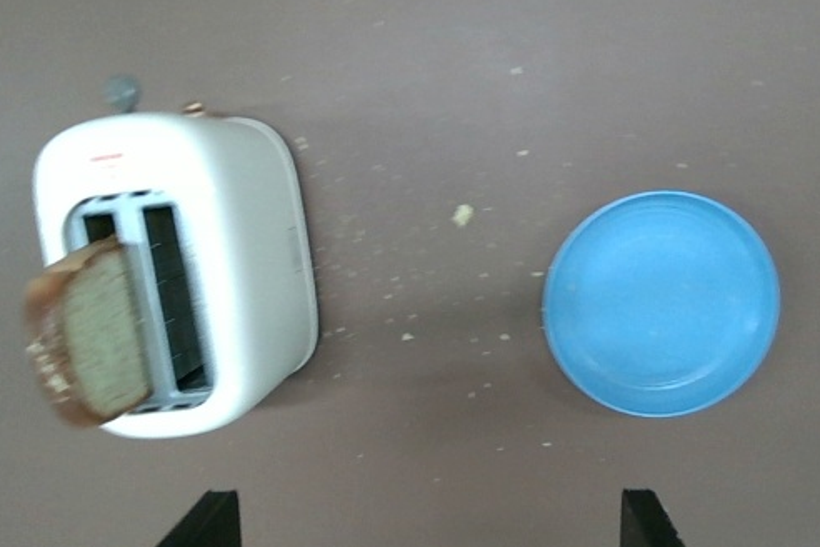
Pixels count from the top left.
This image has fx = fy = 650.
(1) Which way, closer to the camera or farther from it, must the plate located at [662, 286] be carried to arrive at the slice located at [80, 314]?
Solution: closer
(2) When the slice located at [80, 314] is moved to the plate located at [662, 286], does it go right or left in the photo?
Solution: right
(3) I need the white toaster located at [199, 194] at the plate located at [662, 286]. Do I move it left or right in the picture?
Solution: right
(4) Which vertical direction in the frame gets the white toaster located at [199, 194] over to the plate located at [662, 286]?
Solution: down
